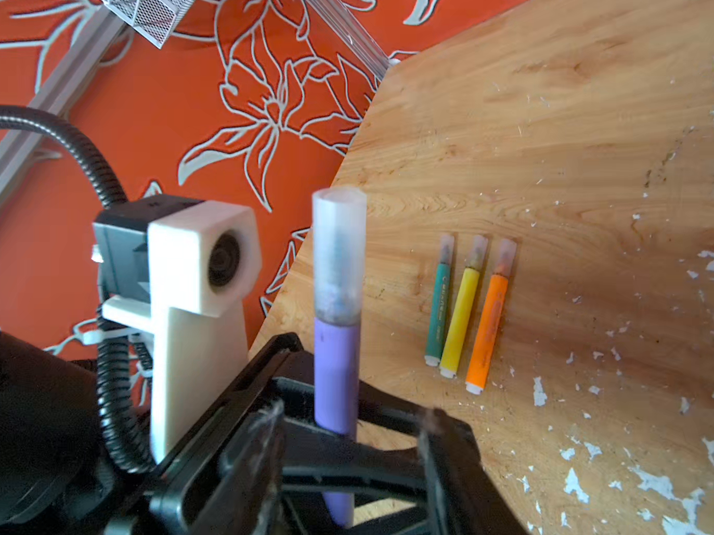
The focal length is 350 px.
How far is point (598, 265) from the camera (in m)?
0.277
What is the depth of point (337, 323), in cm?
10.7
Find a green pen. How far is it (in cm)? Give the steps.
Location: (441, 291)
Edges: (432, 365), (450, 234)
Span in pixels = √((450 - 432)² + (365 - 234)²) = 132 px
Actual span ≈ 13.6 cm
Distance from the camera = focal length × actual span / span in pixels = 350 × 13.6 / 132 = 36.1 cm
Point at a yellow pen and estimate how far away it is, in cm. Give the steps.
Location: (476, 260)
Edges: (446, 376), (480, 236)
Span in pixels = √((480 - 446)² + (376 - 236)²) = 144 px
Actual span ≈ 13.4 cm
Distance from the camera = focal length × actual span / span in pixels = 350 × 13.4 / 144 = 32.6 cm
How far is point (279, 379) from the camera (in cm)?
15.3
